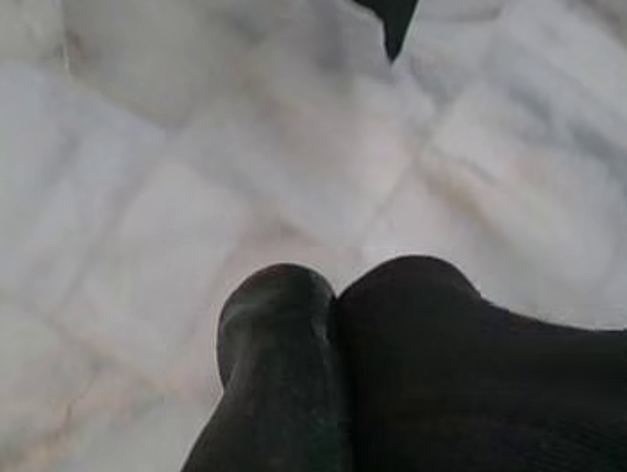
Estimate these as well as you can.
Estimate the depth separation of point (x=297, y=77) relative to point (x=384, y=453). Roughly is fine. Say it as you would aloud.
Eighty-seven centimetres

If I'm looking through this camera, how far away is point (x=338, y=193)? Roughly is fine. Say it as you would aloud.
Eighty-six centimetres

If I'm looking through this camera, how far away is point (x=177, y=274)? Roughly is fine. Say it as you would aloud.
Seventy-nine centimetres

